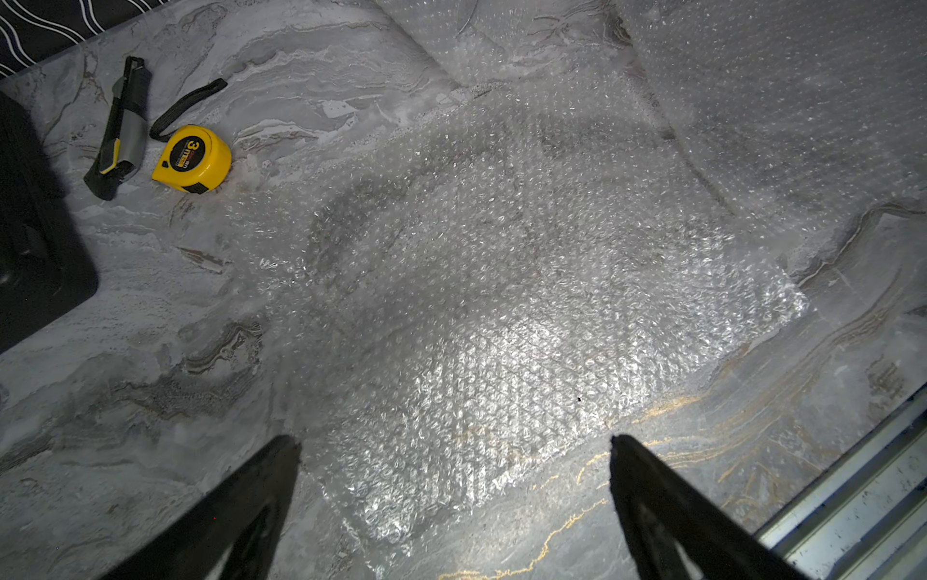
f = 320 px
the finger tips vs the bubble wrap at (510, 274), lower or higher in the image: lower
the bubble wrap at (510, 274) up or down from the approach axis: down
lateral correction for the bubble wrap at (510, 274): right by 4.7 cm
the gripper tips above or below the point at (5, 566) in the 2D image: above
